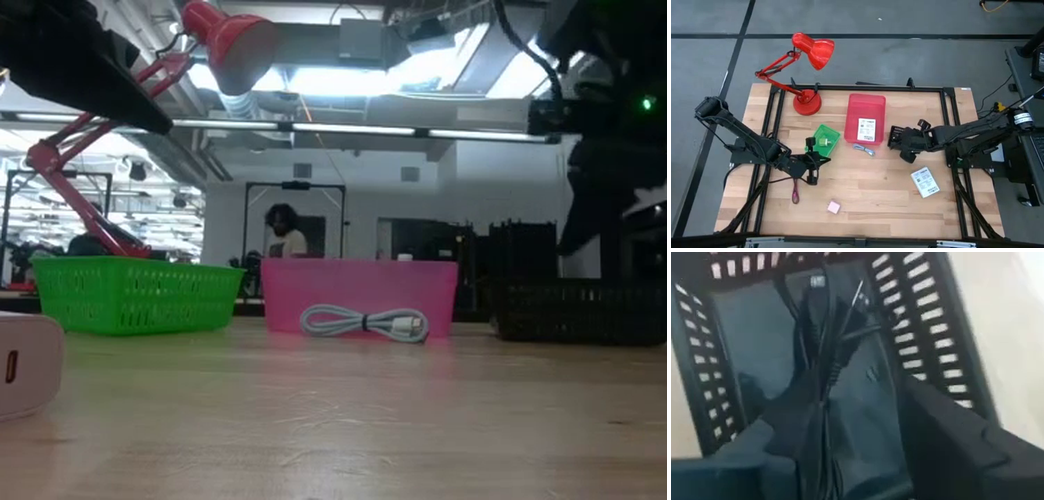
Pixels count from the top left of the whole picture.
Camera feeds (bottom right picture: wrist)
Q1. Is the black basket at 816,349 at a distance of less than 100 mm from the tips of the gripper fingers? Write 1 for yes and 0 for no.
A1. 1

